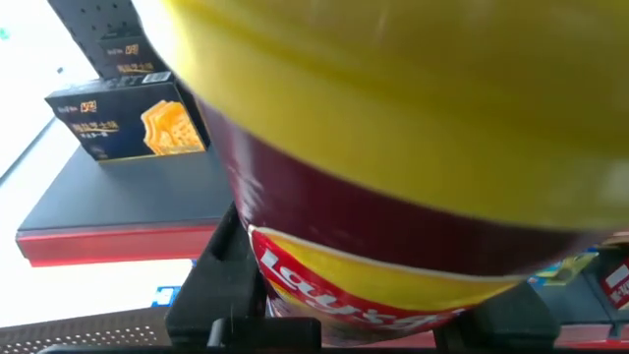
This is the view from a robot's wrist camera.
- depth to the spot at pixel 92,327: 13.3 inches
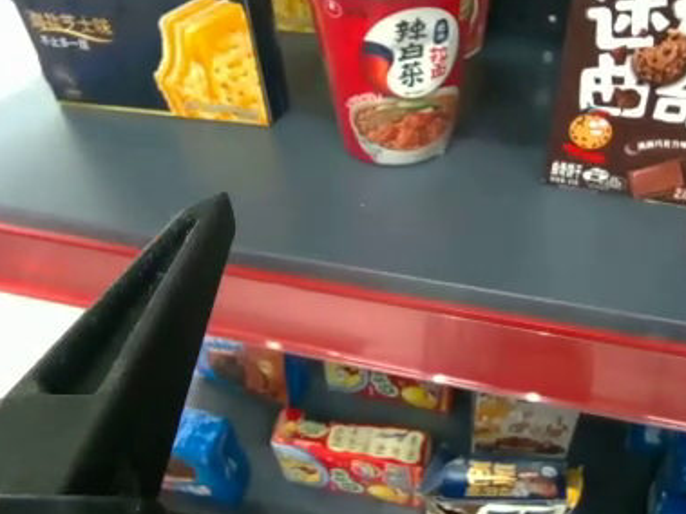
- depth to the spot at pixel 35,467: 2.9 inches
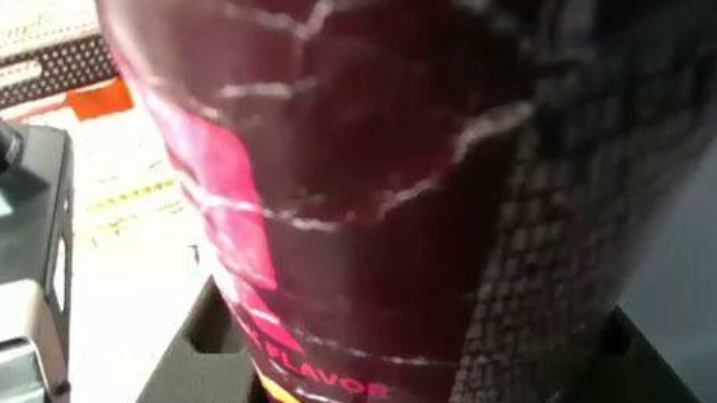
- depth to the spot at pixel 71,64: 23.5 inches
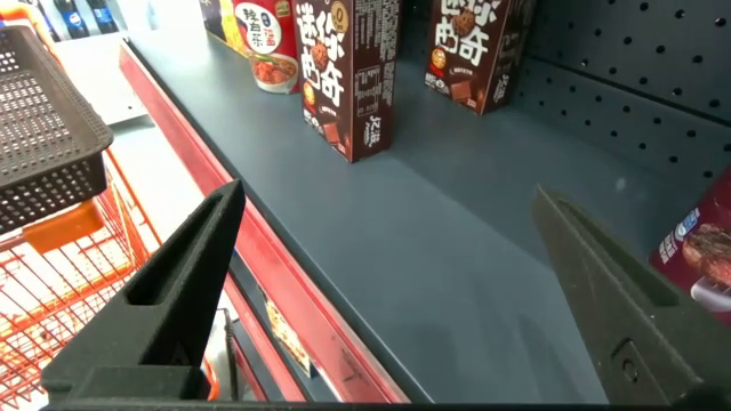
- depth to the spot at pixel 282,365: 25.9 inches
